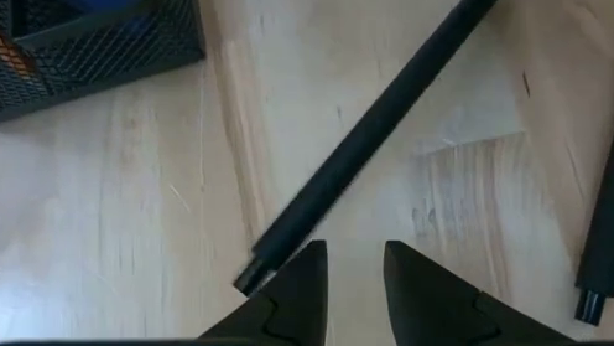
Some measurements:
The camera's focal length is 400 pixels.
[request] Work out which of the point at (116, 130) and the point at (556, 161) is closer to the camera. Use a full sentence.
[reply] Between the point at (116, 130) and the point at (556, 161), the one that comes first in depth is the point at (556, 161).
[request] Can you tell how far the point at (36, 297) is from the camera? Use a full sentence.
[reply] The point at (36, 297) has a depth from the camera of 15.2 cm.
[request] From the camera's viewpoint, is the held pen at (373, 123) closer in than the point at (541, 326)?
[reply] nope
